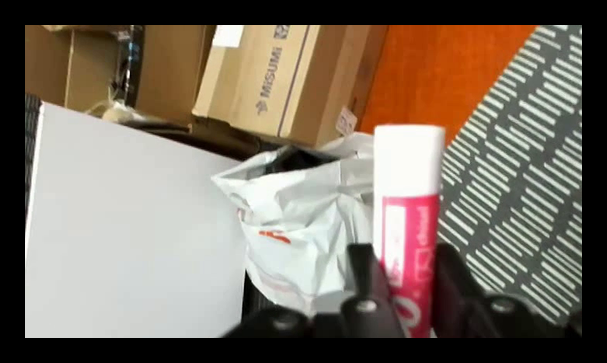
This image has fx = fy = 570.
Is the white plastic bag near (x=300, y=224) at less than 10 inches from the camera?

No

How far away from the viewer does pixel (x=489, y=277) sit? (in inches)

14.3 inches

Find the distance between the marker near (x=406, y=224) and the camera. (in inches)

5.9 inches

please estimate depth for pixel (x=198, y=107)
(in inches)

41.9 inches

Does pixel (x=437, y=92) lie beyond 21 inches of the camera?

Yes

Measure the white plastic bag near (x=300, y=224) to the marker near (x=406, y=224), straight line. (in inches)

29.9 inches

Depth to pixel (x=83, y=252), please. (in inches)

32.5 inches

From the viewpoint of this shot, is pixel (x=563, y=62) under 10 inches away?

No

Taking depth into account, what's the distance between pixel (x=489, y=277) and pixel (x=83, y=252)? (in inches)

25.2 inches

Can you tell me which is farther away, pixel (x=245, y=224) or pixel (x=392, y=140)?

Pixel (x=245, y=224)

